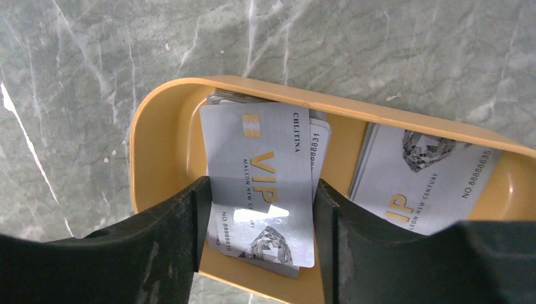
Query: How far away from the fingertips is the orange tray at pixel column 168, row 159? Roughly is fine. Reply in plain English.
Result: About 6 centimetres.
